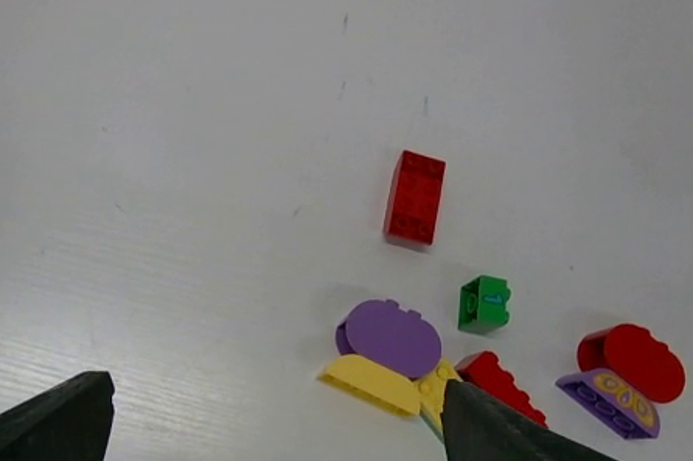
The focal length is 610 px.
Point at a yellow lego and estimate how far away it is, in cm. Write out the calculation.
Pixel: (355, 374)
Edges: (330, 363), (419, 404)
Apparent size = √((419 − 330)² + (404 − 363)²) = 98 px
Real size ≈ 6.0 cm
Distance from the camera = focal length × real size / apparent size = 610 × 6.0 / 98 = 37.3 cm
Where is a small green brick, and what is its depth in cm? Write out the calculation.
Pixel: (482, 312)
Edges: (482, 333), (486, 276)
Apparent size = √((486 − 482)² + (333 − 276)²) = 57 px
Real size ≈ 3.8 cm
Distance from the camera = focal length × real size / apparent size = 610 × 3.8 / 57 = 40.7 cm
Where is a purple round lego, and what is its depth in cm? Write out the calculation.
Pixel: (383, 332)
Edges: (346, 318), (440, 354)
Apparent size = √((440 − 346)² + (354 − 318)²) = 101 px
Real size ≈ 6.4 cm
Distance from the camera = focal length × real size / apparent size = 610 × 6.4 / 101 = 38.7 cm
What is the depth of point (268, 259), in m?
0.409
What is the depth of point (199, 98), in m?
0.425
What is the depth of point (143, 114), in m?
0.416
